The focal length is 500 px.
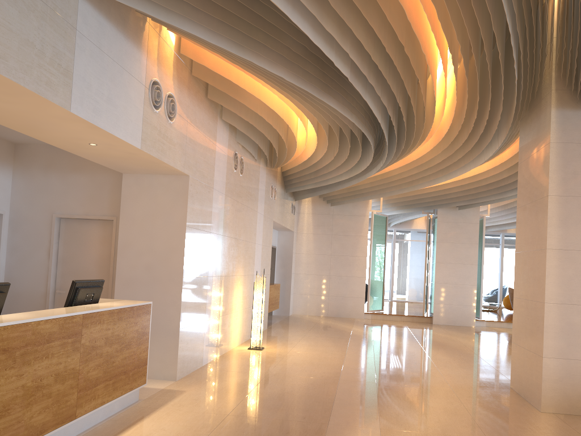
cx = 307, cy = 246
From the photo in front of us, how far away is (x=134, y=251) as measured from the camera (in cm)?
646

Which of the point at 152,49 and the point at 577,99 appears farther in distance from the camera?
the point at 577,99

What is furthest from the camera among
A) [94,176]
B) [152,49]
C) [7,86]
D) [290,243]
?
[290,243]

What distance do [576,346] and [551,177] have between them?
1961 millimetres

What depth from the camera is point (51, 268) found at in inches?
267

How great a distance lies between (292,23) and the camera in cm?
500

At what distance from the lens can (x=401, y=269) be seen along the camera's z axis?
907 inches

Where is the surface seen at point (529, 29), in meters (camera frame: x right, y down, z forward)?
(2.10, -2.07, 4.79)

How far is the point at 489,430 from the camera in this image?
4.98 metres

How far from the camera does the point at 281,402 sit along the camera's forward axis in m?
5.58

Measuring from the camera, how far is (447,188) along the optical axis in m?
13.9

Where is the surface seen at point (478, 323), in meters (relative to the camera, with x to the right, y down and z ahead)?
(5.21, 2.35, 15.43)

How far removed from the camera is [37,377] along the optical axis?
3.60 metres

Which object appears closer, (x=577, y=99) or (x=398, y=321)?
(x=577, y=99)

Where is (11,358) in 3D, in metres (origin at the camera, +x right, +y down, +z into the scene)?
(-1.96, 0.74, 3.33)

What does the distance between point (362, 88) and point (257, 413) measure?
12.3 ft

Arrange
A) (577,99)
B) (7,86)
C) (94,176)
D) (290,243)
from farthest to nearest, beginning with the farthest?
(290,243) > (94,176) > (577,99) > (7,86)

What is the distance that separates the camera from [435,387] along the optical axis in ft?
22.1

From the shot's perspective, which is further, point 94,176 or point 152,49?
point 94,176

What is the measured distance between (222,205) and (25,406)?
4.81m

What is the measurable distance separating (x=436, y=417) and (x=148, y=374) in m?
3.54

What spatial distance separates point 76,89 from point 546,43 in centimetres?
483

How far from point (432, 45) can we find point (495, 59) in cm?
191
